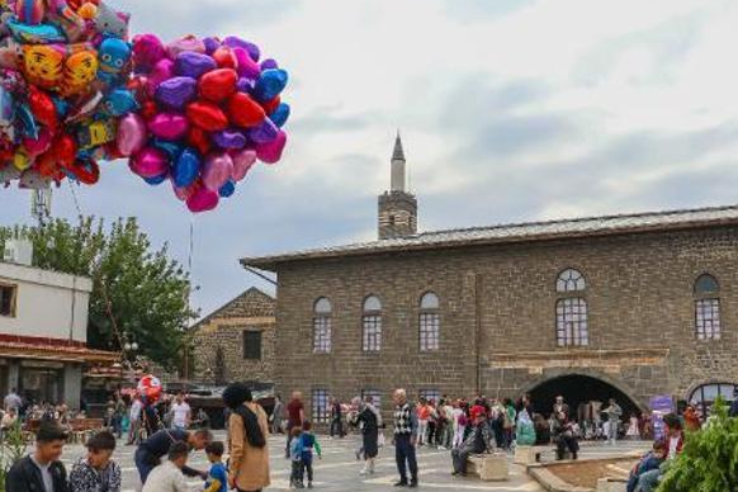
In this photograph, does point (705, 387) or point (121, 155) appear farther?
point (705, 387)

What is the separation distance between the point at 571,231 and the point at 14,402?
19363mm

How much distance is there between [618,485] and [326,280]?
84.7 feet

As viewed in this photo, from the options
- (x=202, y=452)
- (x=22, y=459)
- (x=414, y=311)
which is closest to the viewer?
(x=22, y=459)

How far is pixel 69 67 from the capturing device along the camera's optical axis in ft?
19.0

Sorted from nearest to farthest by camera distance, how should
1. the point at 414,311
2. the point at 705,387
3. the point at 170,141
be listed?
1. the point at 170,141
2. the point at 705,387
3. the point at 414,311

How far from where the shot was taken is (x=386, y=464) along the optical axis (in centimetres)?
1683

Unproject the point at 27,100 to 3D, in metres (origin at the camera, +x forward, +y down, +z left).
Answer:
(5.82, -1.00, 2.36)

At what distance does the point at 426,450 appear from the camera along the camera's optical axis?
73.0 ft

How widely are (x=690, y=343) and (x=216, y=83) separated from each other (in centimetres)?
2537

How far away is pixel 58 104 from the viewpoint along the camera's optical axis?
5.91 m

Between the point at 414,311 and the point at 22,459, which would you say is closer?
the point at 22,459

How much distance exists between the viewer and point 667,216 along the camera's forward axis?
31723 millimetres

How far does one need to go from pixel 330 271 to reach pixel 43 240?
44.4 feet

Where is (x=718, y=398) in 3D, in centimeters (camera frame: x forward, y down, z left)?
(419, 77, -176)

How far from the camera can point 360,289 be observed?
1350 inches

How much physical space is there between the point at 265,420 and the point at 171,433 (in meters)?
0.98

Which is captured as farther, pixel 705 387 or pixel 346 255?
pixel 346 255

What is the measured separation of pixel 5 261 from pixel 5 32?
28.0 metres

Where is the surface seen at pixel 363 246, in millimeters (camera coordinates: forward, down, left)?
(34397, 32, 234)

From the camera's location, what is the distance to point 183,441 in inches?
299

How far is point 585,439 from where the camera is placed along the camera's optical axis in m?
28.8

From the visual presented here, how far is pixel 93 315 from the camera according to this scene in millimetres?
37622
